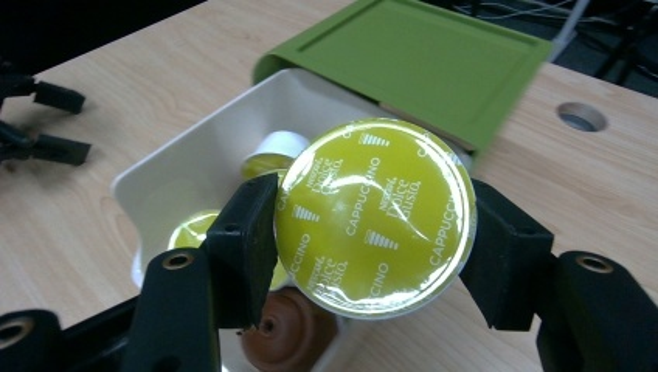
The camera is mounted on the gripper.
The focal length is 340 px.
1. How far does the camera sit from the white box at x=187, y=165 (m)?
0.199 meters
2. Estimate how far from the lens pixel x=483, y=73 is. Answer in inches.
7.8 inches
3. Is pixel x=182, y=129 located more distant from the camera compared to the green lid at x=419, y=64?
Yes
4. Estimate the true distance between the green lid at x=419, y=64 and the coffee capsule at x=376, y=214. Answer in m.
0.154 meters
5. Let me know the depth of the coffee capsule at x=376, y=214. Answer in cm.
8.3 centimeters
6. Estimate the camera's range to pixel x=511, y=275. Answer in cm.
7.1 centimeters
